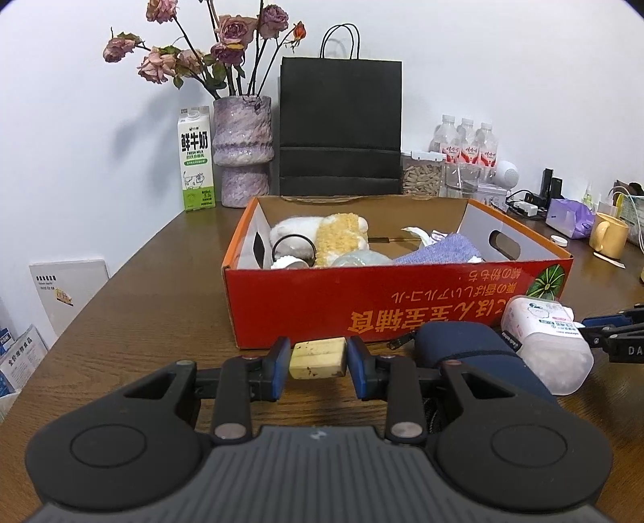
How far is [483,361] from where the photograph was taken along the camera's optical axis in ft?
0.494

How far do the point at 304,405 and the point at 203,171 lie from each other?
1.871 feet

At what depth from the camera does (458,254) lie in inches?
13.87

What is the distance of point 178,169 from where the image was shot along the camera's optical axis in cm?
68.0

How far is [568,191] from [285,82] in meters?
0.984

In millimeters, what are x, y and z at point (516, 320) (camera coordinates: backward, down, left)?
(-201, 41, -157)

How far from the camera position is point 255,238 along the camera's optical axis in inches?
12.40

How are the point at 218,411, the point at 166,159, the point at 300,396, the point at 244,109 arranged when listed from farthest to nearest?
the point at 166,159 > the point at 244,109 > the point at 300,396 > the point at 218,411

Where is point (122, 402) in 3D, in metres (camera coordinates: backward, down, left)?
(-0.061, 0.035, 0.052)

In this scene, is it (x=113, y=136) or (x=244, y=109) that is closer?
(x=244, y=109)

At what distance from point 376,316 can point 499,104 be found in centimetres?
80.6

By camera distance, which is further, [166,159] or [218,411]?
[166,159]

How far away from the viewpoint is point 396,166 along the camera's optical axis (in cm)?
60.5

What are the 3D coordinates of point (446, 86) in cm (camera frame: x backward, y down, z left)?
(-62.8, -47.5, -33.0)

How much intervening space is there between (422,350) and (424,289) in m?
0.046

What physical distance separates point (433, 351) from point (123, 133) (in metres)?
0.850

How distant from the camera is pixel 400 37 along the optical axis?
22.33 inches

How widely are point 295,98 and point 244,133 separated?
5.00 inches

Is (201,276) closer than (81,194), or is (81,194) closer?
(201,276)

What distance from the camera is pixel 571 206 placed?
509 mm

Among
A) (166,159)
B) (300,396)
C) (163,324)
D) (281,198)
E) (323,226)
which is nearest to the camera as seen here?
(300,396)

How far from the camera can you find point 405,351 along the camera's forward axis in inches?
8.95

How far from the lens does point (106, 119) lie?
23.25 inches
